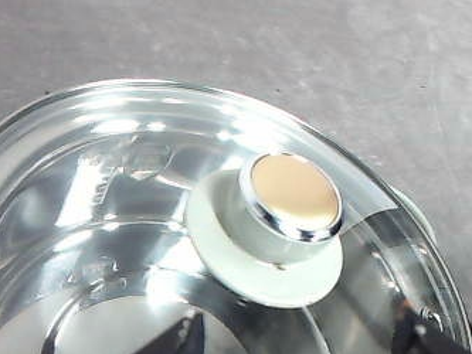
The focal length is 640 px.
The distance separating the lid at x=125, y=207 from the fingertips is 0.227 m.
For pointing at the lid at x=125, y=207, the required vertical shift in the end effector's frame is down.
